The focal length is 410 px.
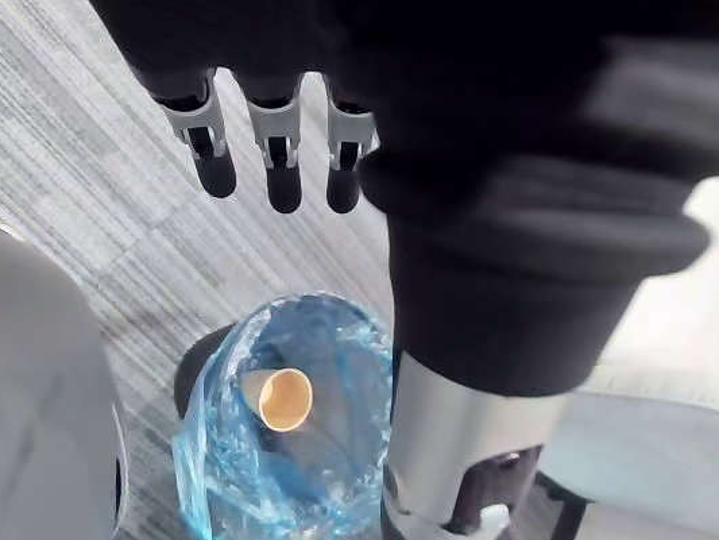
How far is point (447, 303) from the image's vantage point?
0.205 ft

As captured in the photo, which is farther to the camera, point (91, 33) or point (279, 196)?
point (91, 33)

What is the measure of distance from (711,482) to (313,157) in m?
0.775

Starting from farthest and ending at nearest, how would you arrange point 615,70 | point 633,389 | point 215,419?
1. point 633,389
2. point 215,419
3. point 615,70

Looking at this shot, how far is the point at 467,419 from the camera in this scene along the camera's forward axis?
70 mm

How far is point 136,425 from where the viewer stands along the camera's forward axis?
0.531 meters

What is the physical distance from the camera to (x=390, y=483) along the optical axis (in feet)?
0.294

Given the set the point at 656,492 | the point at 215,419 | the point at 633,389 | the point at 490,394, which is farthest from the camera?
the point at 656,492

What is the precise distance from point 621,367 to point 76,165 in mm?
720

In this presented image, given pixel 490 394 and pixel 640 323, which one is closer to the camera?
pixel 490 394

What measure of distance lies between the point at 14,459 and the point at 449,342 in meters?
0.175

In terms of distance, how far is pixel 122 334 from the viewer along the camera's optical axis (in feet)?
1.747

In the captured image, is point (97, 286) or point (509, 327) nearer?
point (509, 327)

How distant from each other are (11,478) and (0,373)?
3.8 centimetres

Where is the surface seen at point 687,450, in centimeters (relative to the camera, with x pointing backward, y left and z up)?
(-52.2, -41.6, -22.9)

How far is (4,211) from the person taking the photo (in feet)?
1.567

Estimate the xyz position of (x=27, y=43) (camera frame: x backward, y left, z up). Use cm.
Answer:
(-50.6, 41.3, 28.1)

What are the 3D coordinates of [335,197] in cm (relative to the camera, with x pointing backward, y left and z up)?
(-16.3, 1.0, 2.9)

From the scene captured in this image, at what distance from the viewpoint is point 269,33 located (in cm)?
6.9

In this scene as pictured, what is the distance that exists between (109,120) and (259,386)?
0.408 meters

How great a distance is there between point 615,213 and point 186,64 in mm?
81

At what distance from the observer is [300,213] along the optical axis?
2.314 feet

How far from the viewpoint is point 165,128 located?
1.937 feet
